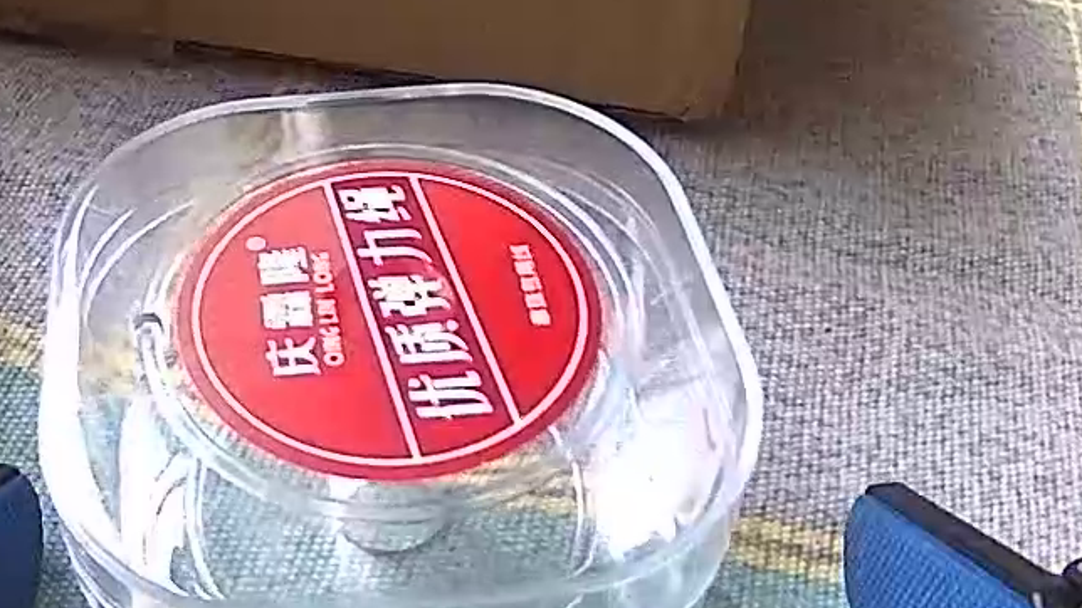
Operator: For the red round label, is its width over 0.1 meters?
Options: Yes | No
Robot: No
Operator: I want to know how far the red round label is from the camera.
Options: 0.195 meters | 0.113 meters | 0.066 meters | 0.335 meters
Robot: 0.113 meters
